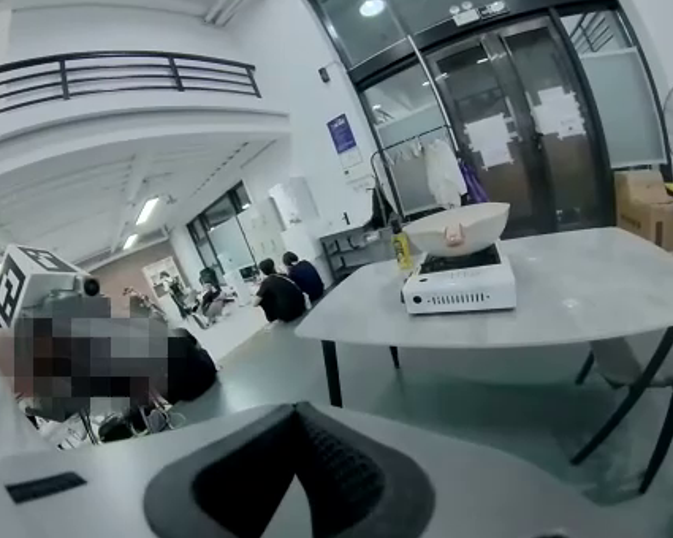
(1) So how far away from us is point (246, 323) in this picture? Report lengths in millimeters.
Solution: About 3613 mm.
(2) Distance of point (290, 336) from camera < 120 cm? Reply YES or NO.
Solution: NO.
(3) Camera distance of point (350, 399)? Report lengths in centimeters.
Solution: About 132.0 cm.
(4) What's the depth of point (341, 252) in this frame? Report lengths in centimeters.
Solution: About 360.8 cm.
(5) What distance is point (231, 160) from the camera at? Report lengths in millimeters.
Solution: About 3928 mm.
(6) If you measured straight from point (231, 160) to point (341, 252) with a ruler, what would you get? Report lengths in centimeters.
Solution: About 261.5 cm.
